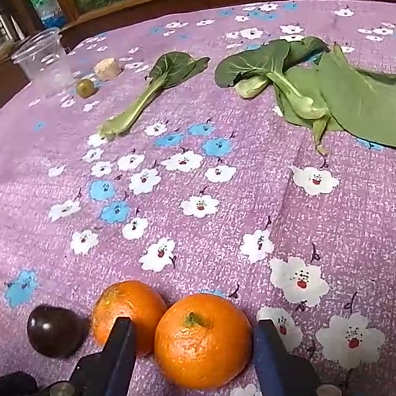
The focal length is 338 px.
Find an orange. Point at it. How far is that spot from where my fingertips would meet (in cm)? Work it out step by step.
Where the fingertips would meet: pixel (194, 332), depth ≈ 12.9 cm
Orange: pixel (203, 339), depth ≈ 10.7 cm
Forward = object depth - fingertip depth = 10.7 - 12.9 = -2.2 cm
Right of the fingertips ≈ 0.3 cm
Down from the fingertips ≈ -0.4 cm
Straight-line distance = √(forward² + right² + down²) = √((-2.2)² + 0.3² + (-0.4)²) = 2.3 cm
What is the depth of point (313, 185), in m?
0.174
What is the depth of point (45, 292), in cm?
18.2
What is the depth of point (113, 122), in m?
0.279
